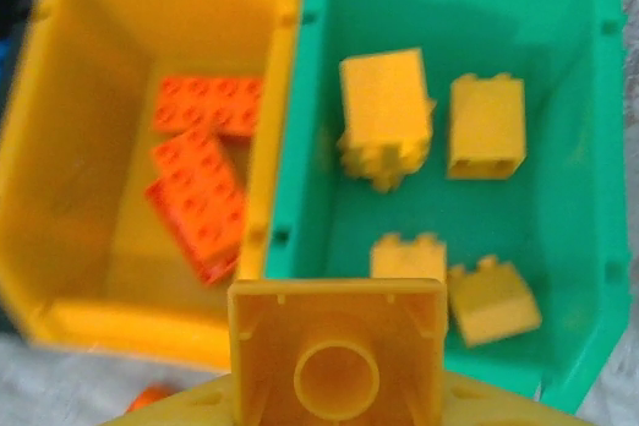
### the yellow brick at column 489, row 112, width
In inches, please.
It measures about 1.3 inches.

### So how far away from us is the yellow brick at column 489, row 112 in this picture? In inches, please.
The depth is 8.5 inches.

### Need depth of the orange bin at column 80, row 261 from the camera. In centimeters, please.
Maybe 23.9 centimeters.

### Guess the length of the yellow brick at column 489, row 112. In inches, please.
That's around 1.9 inches.

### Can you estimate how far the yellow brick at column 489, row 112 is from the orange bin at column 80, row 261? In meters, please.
Around 0.211 meters, point to point.

